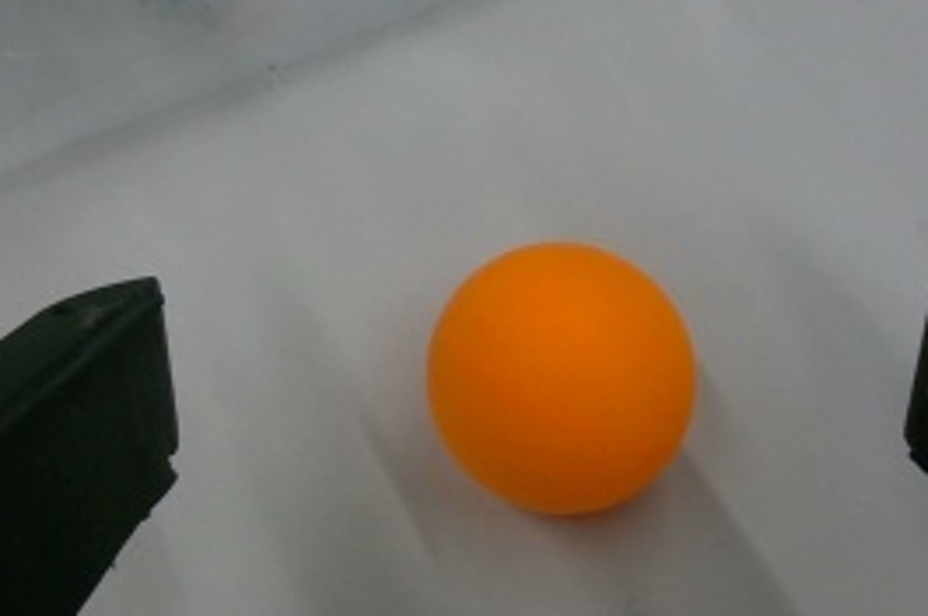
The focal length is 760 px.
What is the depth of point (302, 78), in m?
0.162
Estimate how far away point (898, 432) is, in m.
0.131
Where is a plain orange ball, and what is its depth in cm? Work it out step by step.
Pixel: (565, 376)
Opposite edges: (464, 281), (657, 474)
Apparent span = sqrt((657 - 464)**2 + (474 - 281)**2) = 273 px
Physical span ~ 3.8 cm
Depth = focal length * physical span / apparent span = 760 * 3.8 / 273 = 10.6 cm
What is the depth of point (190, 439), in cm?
12.6
